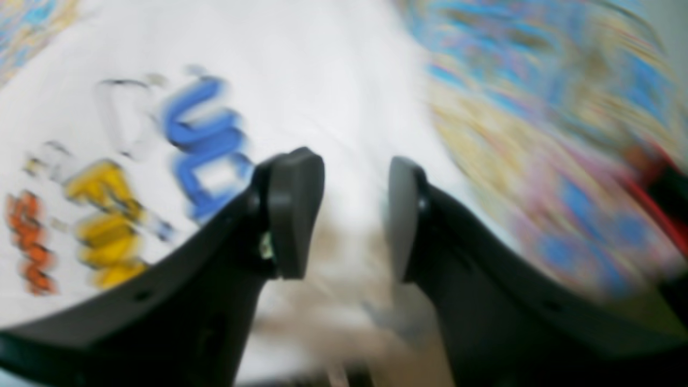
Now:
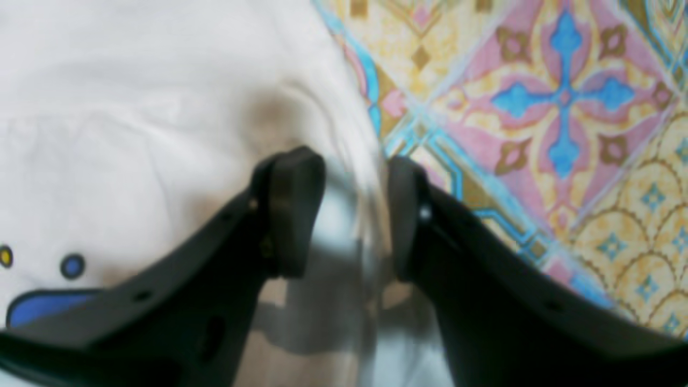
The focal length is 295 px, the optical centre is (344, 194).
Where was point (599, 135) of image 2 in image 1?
out of view
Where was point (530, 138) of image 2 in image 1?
out of view
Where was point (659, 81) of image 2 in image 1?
out of view
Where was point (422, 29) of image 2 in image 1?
out of view
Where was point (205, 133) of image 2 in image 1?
out of view
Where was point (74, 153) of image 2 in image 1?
[190, 23]
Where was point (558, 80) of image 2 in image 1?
out of view
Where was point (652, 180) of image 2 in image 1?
out of view
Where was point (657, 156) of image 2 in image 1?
out of view
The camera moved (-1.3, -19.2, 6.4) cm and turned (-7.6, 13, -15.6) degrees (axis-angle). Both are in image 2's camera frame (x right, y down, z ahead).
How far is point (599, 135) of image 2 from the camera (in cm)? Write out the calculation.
Same point in image 1: out of view, so can't triangulate
Estimated depth ≈ 13.0 cm
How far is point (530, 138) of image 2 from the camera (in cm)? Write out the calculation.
Same point in image 1: out of view, so can't triangulate
Estimated depth ≈ 13.0 cm
